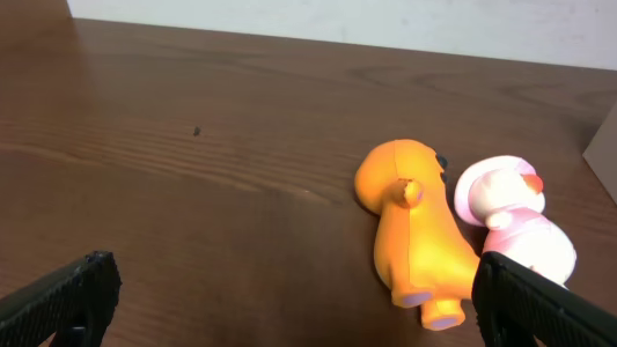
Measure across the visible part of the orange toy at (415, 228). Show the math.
Actual size ≈ 13.1 cm
Endpoints: (386, 144), (449, 326)
Size in pixels = √((449 - 386)² + (326 - 144)²) = 193 px
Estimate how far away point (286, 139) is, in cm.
39.9
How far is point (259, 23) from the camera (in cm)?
61.6
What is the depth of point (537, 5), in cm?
51.3
